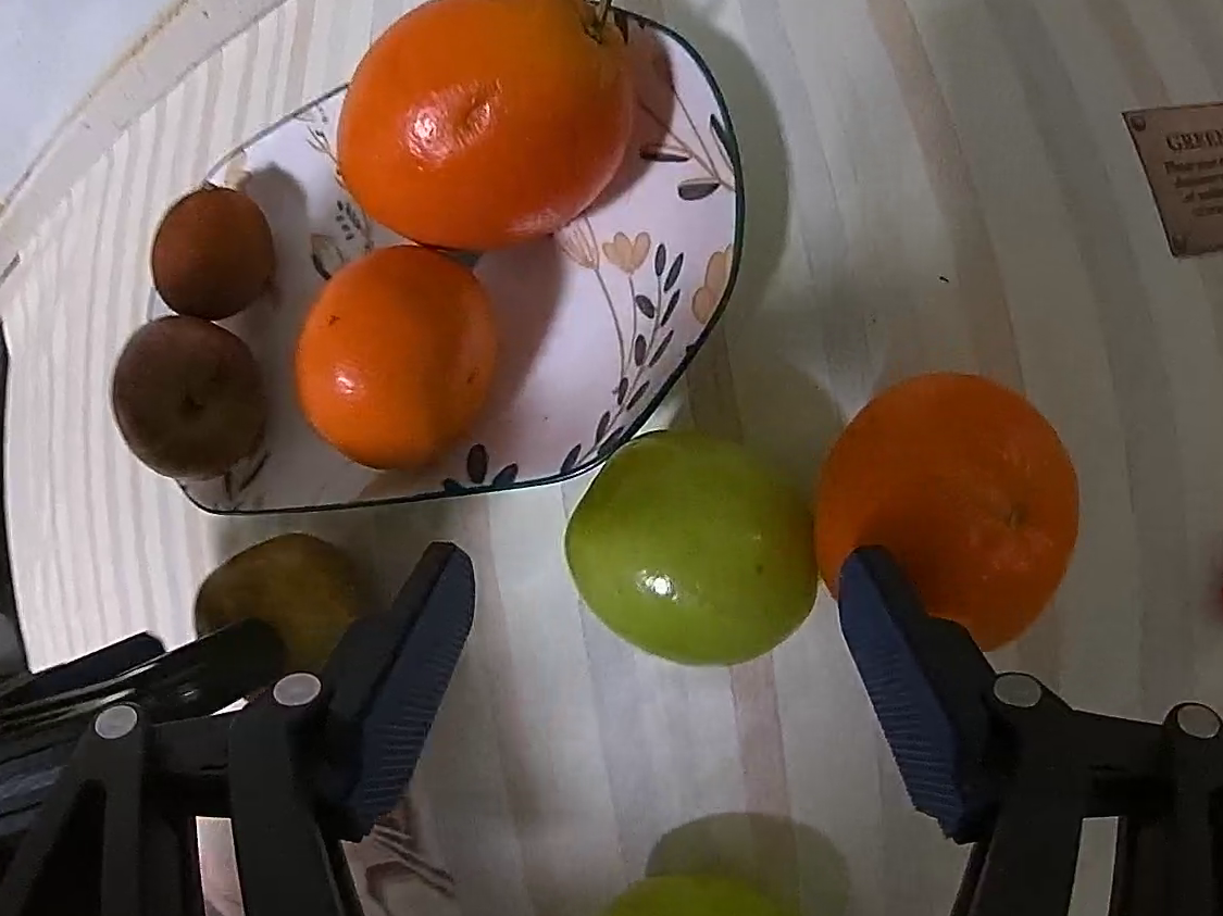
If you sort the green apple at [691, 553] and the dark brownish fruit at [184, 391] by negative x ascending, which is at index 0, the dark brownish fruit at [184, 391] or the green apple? the green apple
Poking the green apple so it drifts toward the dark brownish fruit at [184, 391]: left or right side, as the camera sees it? right
